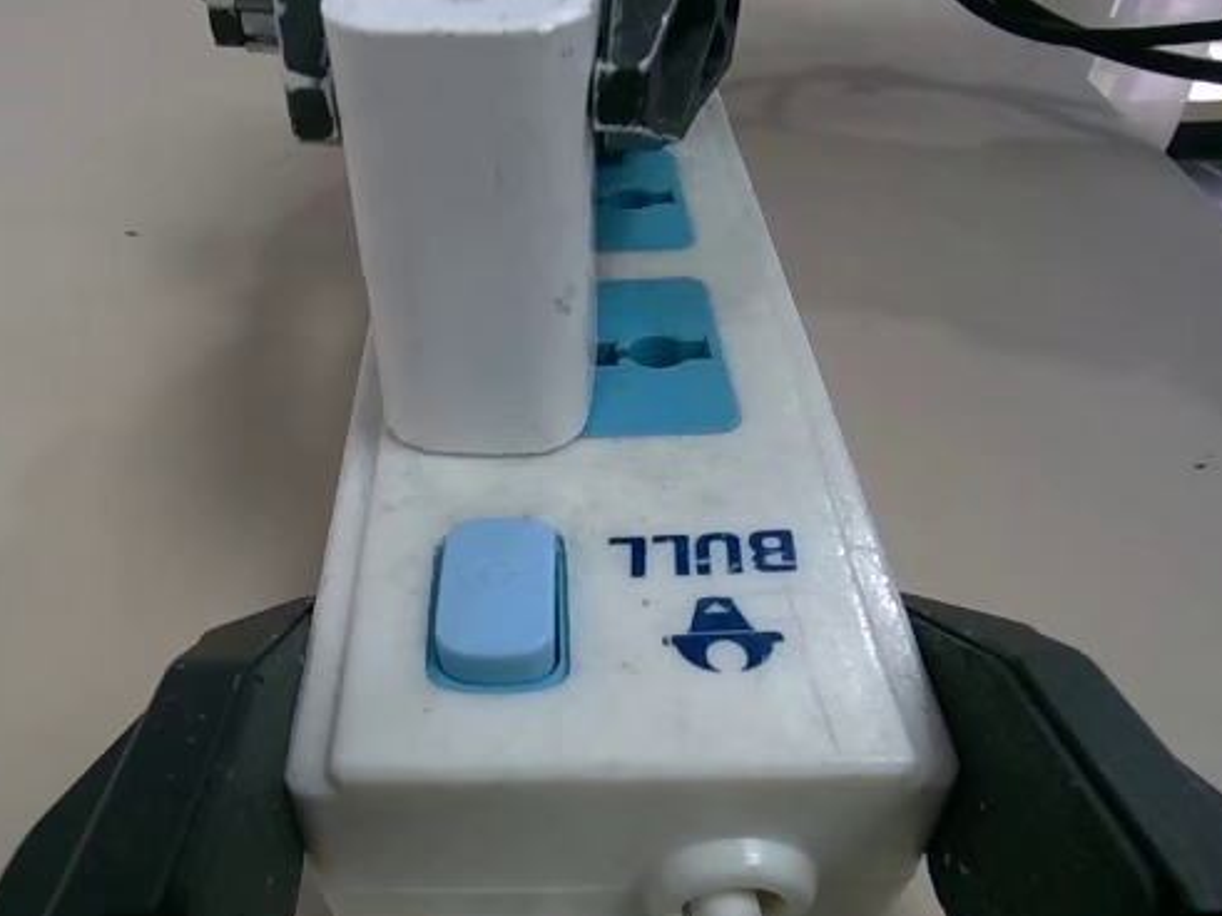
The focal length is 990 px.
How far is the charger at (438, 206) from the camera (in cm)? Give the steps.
True size ≈ 2.2 cm
Endpoints: (352, 206), (593, 206)
Size in pixels = 593 − 352 = 241 px
Depth = focal length × true size / size in pixels = 990 × 2.2 / 241 = 9.0 cm
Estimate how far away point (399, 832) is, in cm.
8.6
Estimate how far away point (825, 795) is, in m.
0.081
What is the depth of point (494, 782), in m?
0.081
